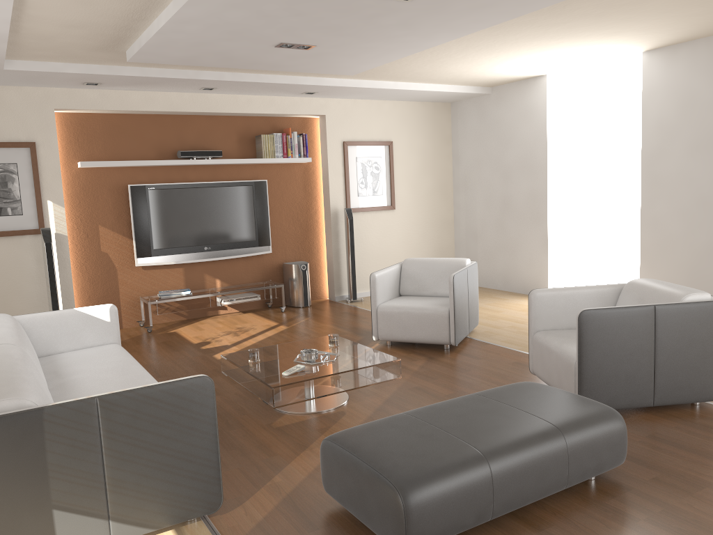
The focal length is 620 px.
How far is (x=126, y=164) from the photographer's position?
6.46 meters

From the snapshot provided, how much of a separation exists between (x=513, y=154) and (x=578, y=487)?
5.43m

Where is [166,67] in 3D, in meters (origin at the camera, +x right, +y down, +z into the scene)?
(-1.75, -1.85, 5.69)

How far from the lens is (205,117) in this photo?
7.04 metres

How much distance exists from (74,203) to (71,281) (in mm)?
828

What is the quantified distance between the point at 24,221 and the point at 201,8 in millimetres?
3416

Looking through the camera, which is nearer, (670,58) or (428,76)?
(670,58)

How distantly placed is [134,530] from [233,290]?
14.9 ft

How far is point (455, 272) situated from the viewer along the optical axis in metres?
5.21

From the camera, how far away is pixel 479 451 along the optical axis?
97.7 inches

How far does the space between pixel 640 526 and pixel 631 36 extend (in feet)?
14.2

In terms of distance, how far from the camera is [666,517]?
2548mm

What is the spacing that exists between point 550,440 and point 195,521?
1570 millimetres

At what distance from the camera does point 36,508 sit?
2.29 metres

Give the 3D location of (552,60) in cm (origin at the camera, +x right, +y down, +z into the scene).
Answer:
(199, -209, 626)

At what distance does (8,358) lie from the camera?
2.84m

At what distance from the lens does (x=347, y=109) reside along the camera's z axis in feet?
25.2

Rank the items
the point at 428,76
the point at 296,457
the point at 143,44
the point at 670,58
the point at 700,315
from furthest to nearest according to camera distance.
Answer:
the point at 428,76 → the point at 670,58 → the point at 143,44 → the point at 700,315 → the point at 296,457

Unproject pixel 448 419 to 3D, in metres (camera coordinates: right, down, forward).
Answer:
(0.41, 0.69, 2.79)

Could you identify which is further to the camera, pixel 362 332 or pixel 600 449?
pixel 362 332

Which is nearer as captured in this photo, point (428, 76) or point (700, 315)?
point (700, 315)

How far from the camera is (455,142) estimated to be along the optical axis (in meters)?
8.52

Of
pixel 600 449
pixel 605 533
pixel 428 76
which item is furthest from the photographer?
pixel 428 76
